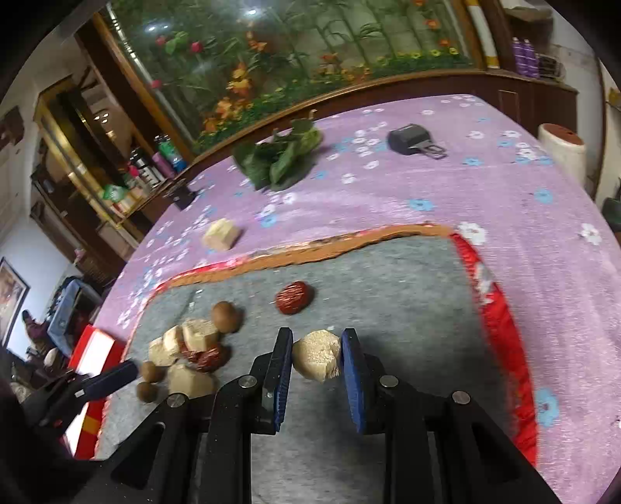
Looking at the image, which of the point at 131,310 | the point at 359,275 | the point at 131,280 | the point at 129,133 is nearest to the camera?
the point at 359,275

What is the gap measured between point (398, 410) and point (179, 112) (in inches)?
68.98

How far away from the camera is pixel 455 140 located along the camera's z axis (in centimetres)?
24.3

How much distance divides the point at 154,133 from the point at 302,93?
42.82 inches

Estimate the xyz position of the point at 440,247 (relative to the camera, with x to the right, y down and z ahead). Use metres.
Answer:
(0.084, -0.018, 0.140)

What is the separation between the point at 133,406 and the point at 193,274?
0.590 ft

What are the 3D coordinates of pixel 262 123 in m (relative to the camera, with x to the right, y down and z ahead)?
(-0.271, -0.827, 1.090)

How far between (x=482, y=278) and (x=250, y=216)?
0.941 feet

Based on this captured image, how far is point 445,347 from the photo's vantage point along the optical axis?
114mm

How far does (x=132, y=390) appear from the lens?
0.650 feet

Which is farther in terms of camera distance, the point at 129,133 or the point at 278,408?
the point at 129,133

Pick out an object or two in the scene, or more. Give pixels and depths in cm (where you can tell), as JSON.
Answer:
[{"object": "white pot", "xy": [561, 149]}, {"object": "lone date", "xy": [294, 297], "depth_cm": 17.0}]

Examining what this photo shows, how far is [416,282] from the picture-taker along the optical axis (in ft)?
0.47

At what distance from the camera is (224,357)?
6.85 inches

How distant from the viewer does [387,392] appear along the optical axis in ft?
0.24

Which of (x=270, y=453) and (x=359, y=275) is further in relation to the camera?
(x=359, y=275)

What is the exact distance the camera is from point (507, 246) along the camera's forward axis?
0.13 metres

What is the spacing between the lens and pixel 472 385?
0.09m
